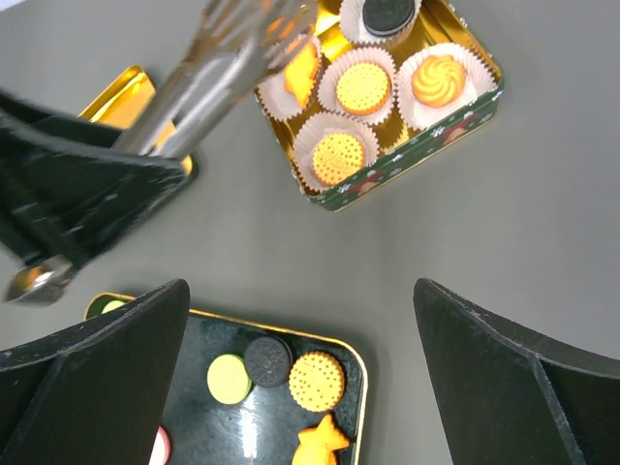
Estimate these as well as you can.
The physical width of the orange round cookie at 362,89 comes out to 1.9 inches.
